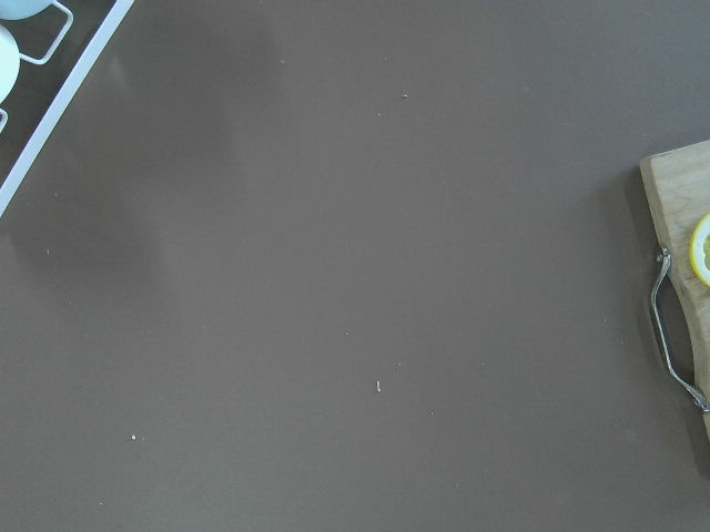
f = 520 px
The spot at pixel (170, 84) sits thirty-seven centimetres from the camera.
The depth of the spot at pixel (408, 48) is thirty-six centimetres.
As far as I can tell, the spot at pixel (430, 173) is thirty-six centimetres from the camera.
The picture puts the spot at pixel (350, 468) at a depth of thirty-seven centimetres.
